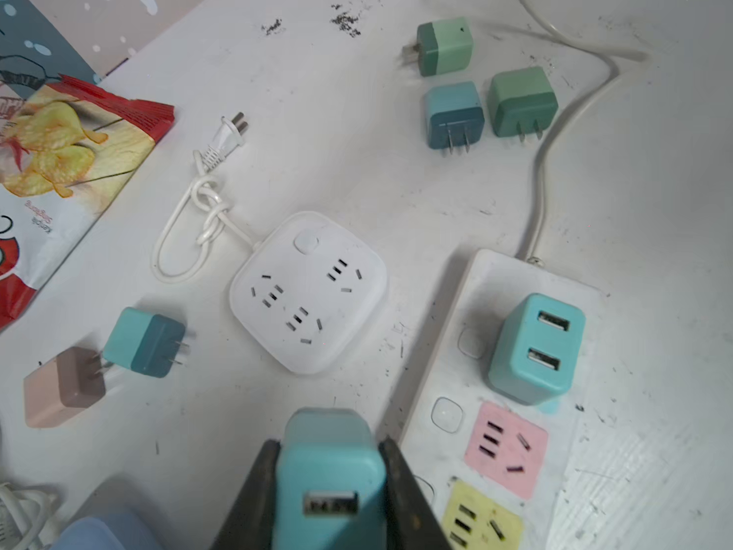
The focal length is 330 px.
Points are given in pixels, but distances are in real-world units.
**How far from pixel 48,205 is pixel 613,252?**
Approximately 47.2 cm.

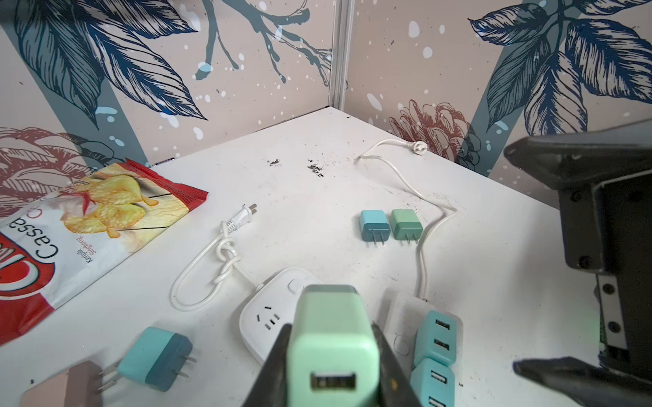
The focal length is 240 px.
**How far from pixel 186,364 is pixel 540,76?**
Approximately 70.5 cm.

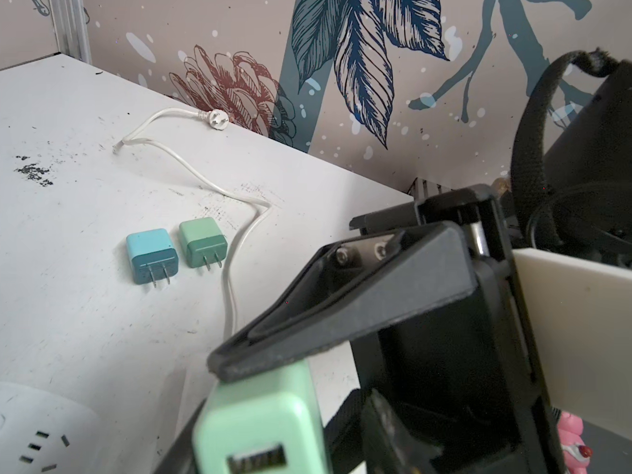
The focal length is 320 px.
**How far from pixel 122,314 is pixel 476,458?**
Approximately 28.8 cm.

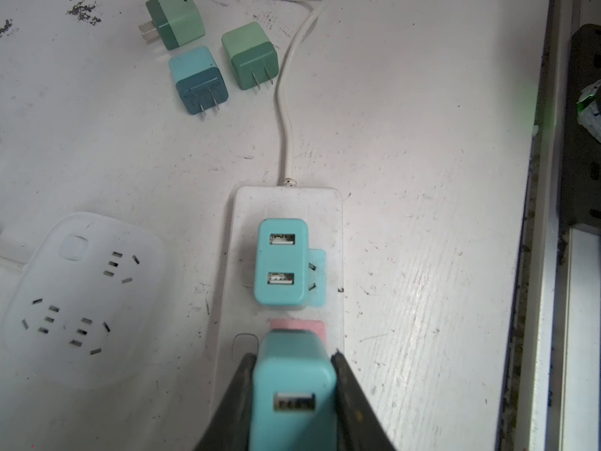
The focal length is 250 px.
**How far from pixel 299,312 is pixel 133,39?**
Approximately 32.2 cm.

